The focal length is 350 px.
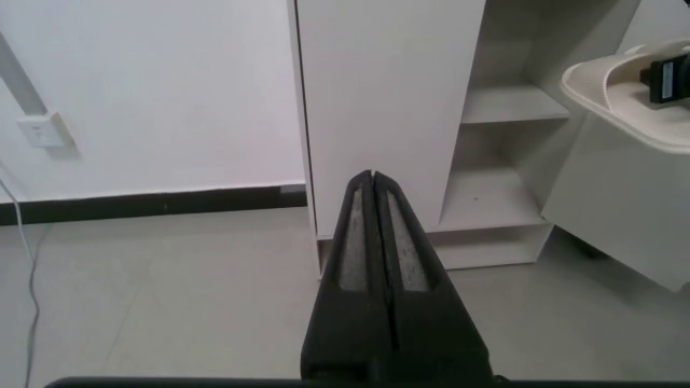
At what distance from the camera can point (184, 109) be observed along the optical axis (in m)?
0.713

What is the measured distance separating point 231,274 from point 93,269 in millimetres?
302

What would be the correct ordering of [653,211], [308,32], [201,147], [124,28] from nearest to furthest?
[308,32]
[653,211]
[124,28]
[201,147]

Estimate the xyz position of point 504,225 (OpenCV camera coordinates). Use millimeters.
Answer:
(309, 53, 663)

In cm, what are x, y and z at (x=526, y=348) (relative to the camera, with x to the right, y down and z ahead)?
(33.6, 27.4, 62.6)

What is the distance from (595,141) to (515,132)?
0.226m

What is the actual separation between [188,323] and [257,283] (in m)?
0.146

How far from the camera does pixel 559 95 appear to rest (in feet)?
1.977

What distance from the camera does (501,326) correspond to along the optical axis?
66.0 centimetres

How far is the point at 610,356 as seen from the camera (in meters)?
0.616

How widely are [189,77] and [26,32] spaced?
26.9 cm

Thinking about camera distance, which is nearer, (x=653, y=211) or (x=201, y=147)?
(x=653, y=211)

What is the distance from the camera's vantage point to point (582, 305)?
0.692 metres

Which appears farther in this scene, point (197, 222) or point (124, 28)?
point (197, 222)

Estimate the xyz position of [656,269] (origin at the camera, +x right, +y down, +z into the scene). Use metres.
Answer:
(0.489, 0.113, 0.533)

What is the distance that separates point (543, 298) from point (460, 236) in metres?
0.202

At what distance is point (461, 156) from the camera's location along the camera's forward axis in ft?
2.671

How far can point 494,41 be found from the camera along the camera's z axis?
2.220 feet

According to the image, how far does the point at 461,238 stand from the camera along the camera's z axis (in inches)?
30.47

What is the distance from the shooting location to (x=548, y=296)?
0.706 m

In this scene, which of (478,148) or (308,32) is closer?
(308,32)

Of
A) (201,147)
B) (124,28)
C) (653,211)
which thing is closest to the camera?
(653,211)

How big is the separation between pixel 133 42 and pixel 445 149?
0.585 metres
